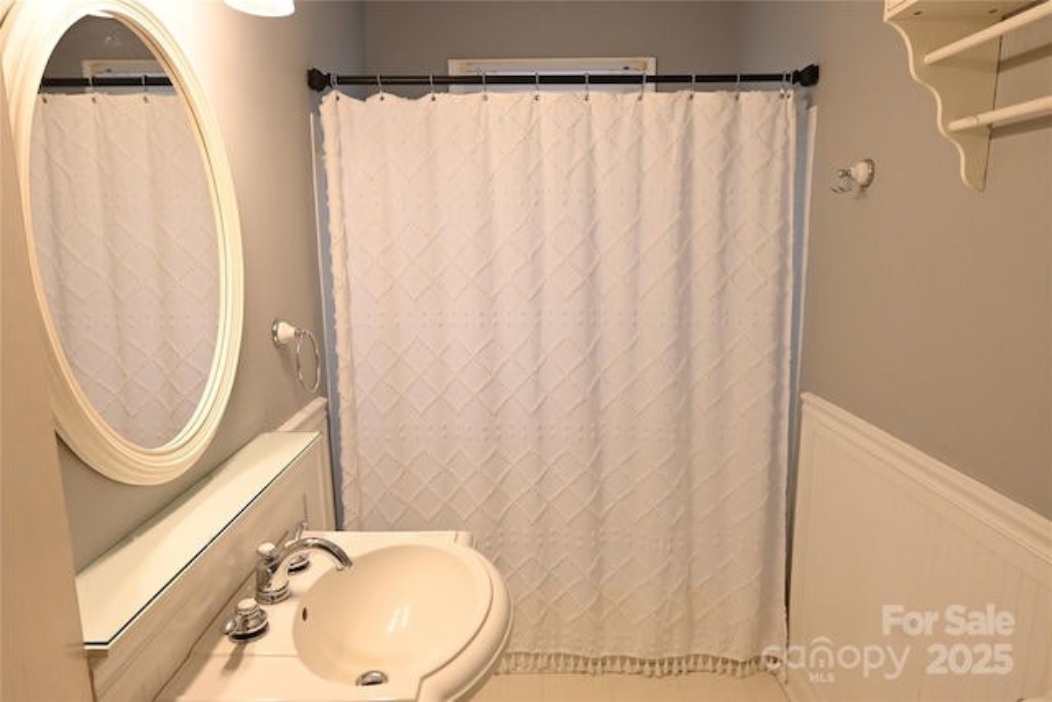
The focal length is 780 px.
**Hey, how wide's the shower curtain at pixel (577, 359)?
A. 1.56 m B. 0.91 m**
A.

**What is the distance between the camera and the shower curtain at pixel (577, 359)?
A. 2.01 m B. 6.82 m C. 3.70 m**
A.

